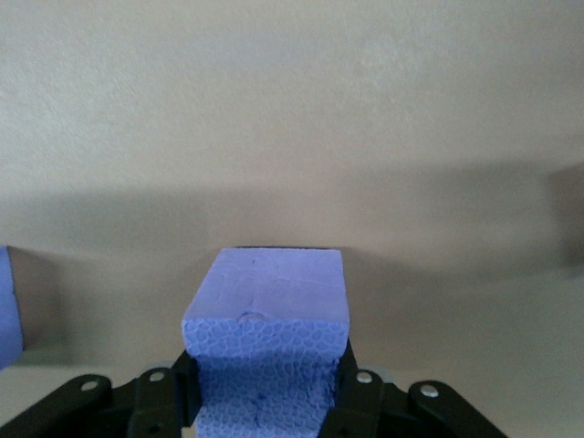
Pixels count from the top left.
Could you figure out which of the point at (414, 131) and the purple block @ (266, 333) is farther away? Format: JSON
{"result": "point at (414, 131)"}

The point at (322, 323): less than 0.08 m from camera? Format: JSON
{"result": false}

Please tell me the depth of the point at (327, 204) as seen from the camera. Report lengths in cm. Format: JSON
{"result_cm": 17.7}

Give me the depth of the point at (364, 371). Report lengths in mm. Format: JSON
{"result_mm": 117}

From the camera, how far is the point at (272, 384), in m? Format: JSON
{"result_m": 0.130}

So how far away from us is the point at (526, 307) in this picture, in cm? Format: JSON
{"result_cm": 19.1}

